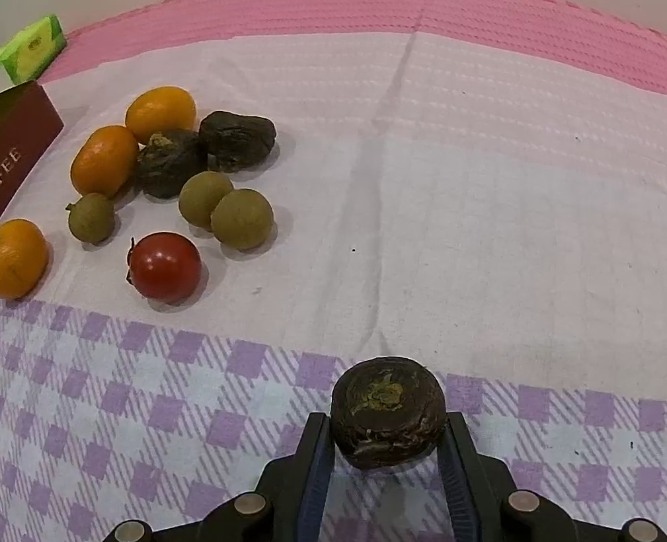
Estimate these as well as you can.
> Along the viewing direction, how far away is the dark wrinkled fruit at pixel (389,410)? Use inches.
4.1
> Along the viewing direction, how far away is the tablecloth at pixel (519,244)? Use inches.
6.1
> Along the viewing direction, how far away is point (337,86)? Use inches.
9.1
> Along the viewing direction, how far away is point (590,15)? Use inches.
11.4
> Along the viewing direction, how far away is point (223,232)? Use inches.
6.2
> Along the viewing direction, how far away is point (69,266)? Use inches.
7.1
